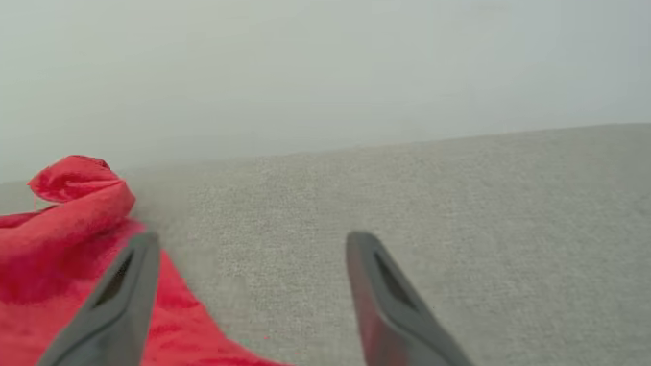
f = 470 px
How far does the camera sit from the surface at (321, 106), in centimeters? It's 59.9 cm away.
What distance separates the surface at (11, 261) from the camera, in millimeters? Close to 220 mm.
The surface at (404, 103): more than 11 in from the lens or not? yep
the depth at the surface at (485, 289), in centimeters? Close to 26.6 cm.
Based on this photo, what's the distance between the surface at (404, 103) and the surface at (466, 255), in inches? Straight line: 13.4 in.
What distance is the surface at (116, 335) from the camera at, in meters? Depth: 0.074 m.
